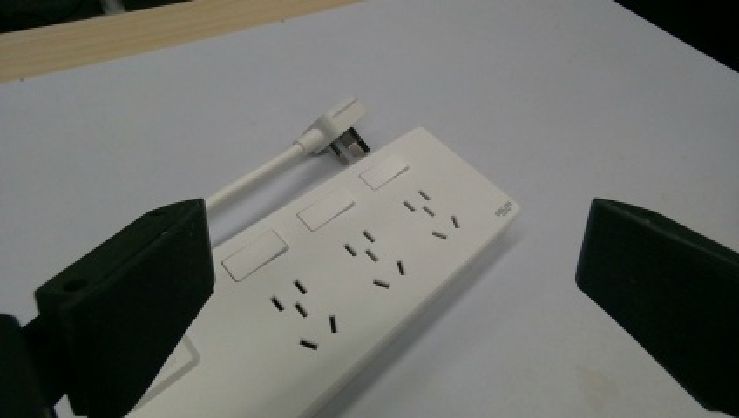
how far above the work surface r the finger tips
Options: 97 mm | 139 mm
97 mm
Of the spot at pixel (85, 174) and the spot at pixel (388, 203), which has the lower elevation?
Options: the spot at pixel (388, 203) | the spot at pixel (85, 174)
the spot at pixel (85, 174)
